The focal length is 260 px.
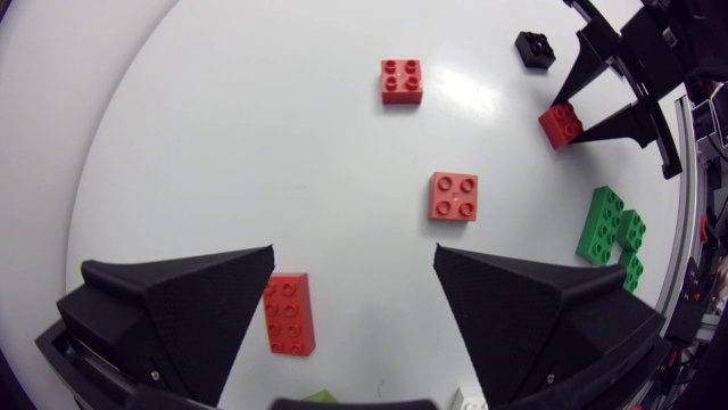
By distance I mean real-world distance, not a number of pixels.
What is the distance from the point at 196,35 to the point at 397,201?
33.3 cm

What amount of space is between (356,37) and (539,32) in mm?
206

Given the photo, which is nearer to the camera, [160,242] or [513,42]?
[513,42]

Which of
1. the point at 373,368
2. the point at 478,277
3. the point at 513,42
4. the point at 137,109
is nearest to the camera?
the point at 478,277

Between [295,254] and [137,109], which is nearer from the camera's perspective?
[295,254]

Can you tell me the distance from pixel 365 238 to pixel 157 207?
0.223 m

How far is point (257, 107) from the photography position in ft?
0.715

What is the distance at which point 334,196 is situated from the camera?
7.60 inches

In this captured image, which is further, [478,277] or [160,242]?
[160,242]

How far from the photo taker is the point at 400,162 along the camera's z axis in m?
0.190

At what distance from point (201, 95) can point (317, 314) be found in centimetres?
24.6

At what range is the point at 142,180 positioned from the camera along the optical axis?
232 millimetres

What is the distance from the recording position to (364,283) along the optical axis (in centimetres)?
17.9

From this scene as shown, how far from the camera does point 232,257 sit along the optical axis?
0.255ft

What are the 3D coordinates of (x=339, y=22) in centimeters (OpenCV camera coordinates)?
(-1.3, -16.4, 22.2)

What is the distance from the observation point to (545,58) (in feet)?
0.551

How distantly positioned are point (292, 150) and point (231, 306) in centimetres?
14.9

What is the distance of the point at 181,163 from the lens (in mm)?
223

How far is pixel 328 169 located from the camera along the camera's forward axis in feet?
0.648

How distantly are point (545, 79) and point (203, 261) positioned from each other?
0.944 ft

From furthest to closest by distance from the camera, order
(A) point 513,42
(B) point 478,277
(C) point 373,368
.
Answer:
(A) point 513,42
(C) point 373,368
(B) point 478,277

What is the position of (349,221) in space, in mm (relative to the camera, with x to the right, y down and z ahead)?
(-2, 26, 188)

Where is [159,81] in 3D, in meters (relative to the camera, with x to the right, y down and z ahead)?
(-0.260, -0.140, 0.256)
